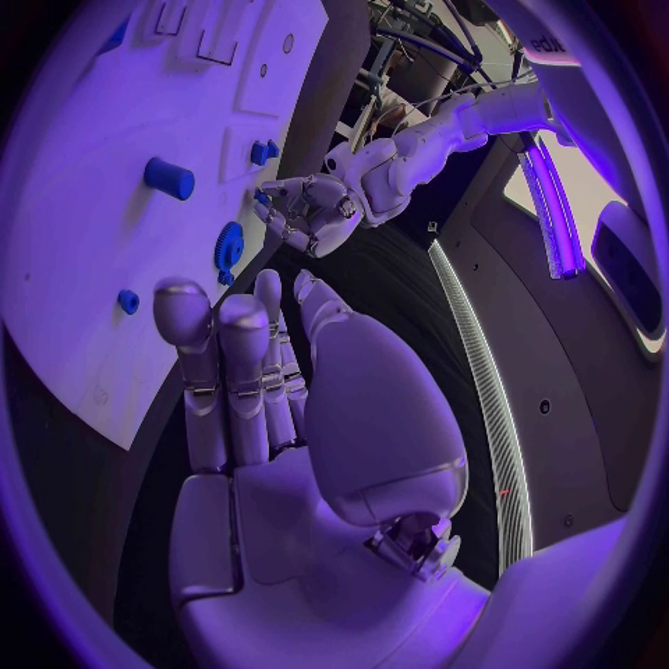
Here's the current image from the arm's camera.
| closer to viewer pixel (269, 151) vs pixel (431, 282) | pixel (269, 151) |
| distance camera to pixel (165, 273) | 0.140m |
| point-to-point distance pixel (165, 273)–pixel (269, 151) | 0.192m |
| pixel (261, 227) range from camera | 0.343m |
| estimated 3D distance, pixel (431, 282) to pixel (261, 149) | 2.385m |
| pixel (390, 286) depth | 1.482m |
| depth reading for pixel (205, 237) | 0.187m |
